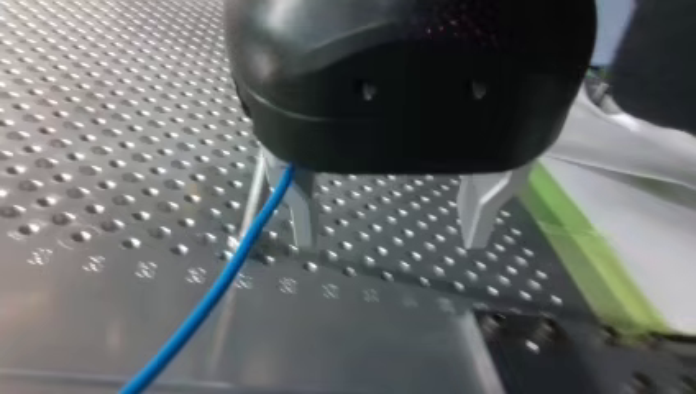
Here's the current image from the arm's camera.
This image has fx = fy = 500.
Depth-wise, how much farther is point <672, 32> than point <563, 255>, in mm? No need to be exact. Number only.
365
Distance from camera to point <58, 181>: does it exceed 360 millimetres? (Y/N)
N
Is it point <673, 217> or point <122, 142> that's farther from the camera?
point <673, 217>
